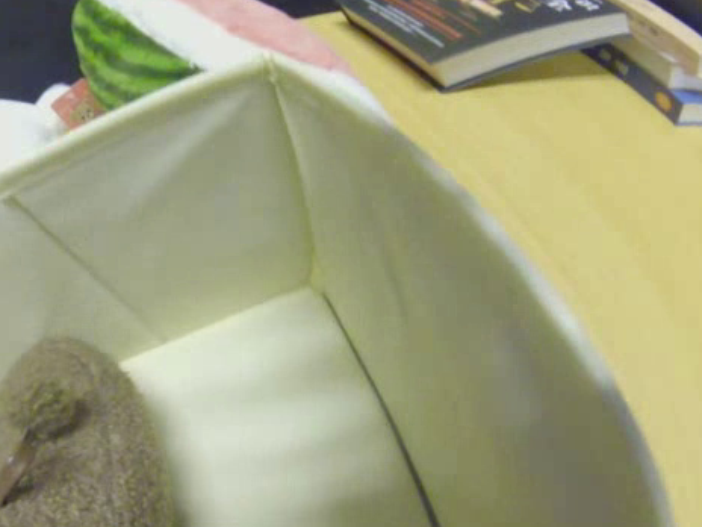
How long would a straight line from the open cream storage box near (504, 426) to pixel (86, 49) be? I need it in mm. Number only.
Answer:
339
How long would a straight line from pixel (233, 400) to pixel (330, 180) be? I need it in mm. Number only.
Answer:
126
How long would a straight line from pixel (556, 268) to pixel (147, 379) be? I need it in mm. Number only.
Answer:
245
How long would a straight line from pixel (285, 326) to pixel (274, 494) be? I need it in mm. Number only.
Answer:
94
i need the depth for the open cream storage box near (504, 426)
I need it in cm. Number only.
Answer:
11.2
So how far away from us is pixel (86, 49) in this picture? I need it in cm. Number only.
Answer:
27.3
